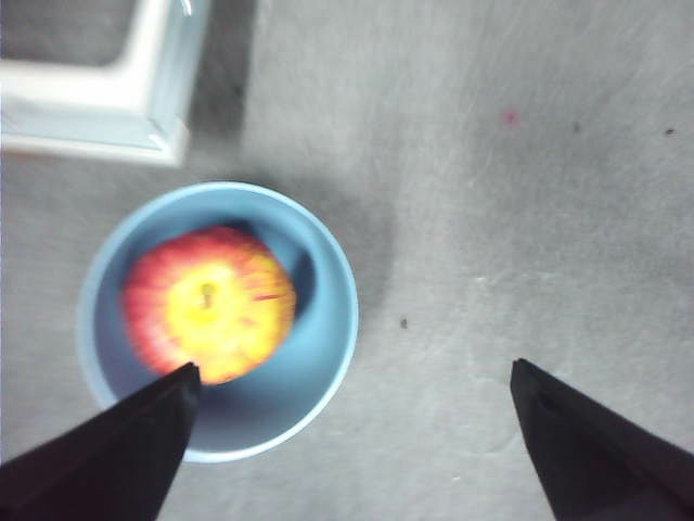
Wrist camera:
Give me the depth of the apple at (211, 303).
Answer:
20.9 centimetres.
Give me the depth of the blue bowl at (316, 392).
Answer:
21.3 centimetres.
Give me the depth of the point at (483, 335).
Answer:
27.0 centimetres.
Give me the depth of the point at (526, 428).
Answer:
11.2 centimetres.
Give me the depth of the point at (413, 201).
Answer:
27.9 centimetres.
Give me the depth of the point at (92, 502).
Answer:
8.1 centimetres.
